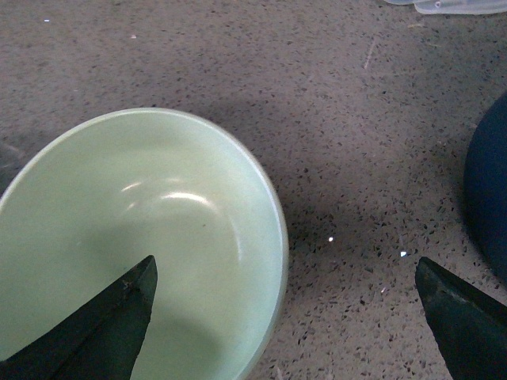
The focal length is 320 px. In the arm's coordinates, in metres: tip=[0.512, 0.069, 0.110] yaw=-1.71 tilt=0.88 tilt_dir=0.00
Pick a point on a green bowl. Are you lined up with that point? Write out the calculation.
Green bowl: at (136, 184)
Spot straight below the gripper: (282, 270)
Error right in the picture ≈ -0.082 m
Error up in the picture ≈ 0.050 m
Picture right, in the arm's axes = (cos(yaw), sin(yaw)) = (cos(-1.71), sin(-1.71)) = (-0.139, -0.990)
Picture up, in the arm's axes = (-sin(yaw), cos(yaw)) = (0.990, -0.139)
Move = error right × picture right + error up × picture up = -0.082 × (-0.139, -0.990) + 0.050 × (0.990, -0.139) = (0.061, 0.074) m
Target = tip + move = (0.512, 0.069) + (0.061, 0.074) = (0.573, 0.143) m
Length of the move = √(0.061² + 0.074²) = 0.096 m
Lined up (within 0.02 m)? 0.096 ≥ 0.02, so no
